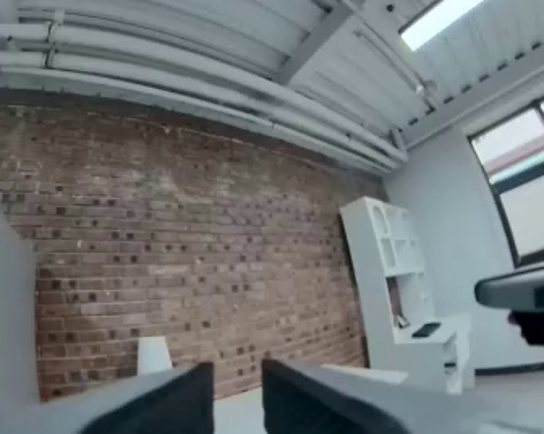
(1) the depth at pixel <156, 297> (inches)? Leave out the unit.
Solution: 40.4
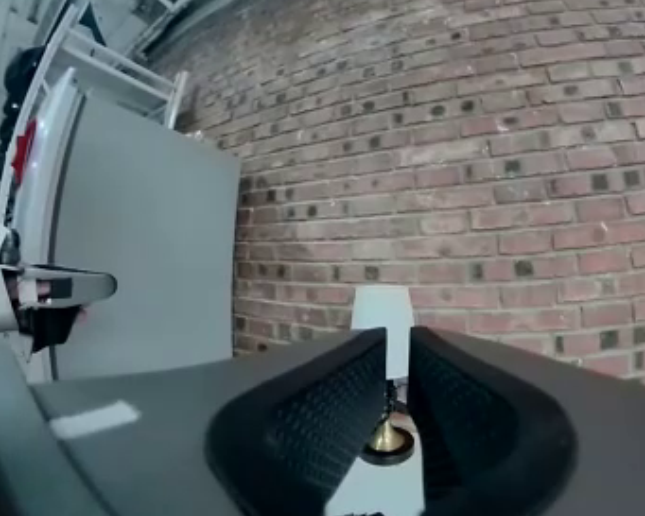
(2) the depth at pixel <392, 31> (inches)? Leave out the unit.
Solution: 26.6
